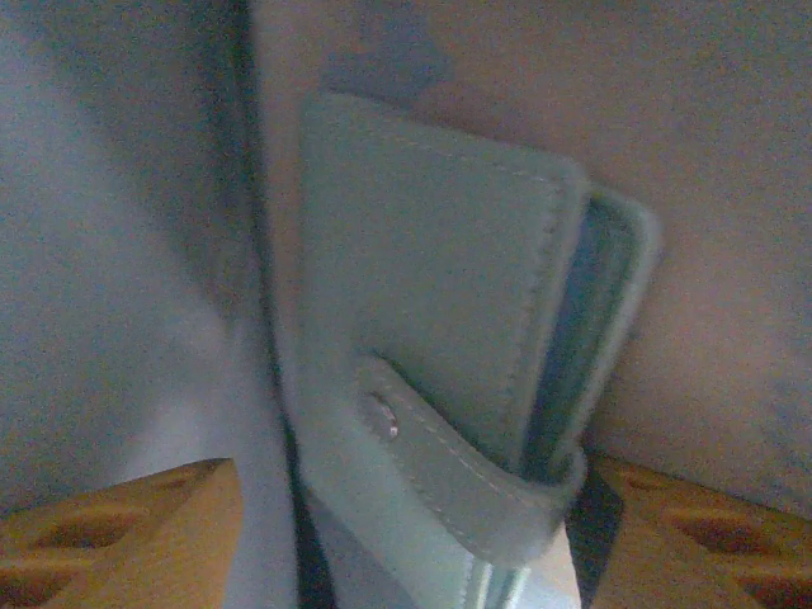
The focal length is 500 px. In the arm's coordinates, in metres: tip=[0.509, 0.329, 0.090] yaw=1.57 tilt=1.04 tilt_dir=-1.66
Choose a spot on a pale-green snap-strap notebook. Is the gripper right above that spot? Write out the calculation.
Pale-green snap-strap notebook: at (432, 292)
Going straight down, the gripper lands at: (406, 481)
Gap right in the image ≈ 0.000 m
Gap up in the image ≈ 0.038 m
Image right, in the arm's axes = (cos(yaw), sin(yaw)) = (cos(1.57), sin(1.57)) = (0.001, 1.000)
Image up, in the arm's axes = (-sin(yaw), cos(yaw)) = (-1.000, 0.001)
Move = gap right × image right + gap up × image up = 0.000 × (0.001, 1.000) + 0.038 × (-1.000, 0.001) = (-0.038, 0.000) m
Goal = tip + move = (0.509, 0.329) + (-0.038, 0.000) = (0.471, 0.329) m
Length of the move = √((-0.038)² + 0.000²) = 0.038 m
Lined up (within 0.02 m)? 0.038 ≥ 0.02, so no
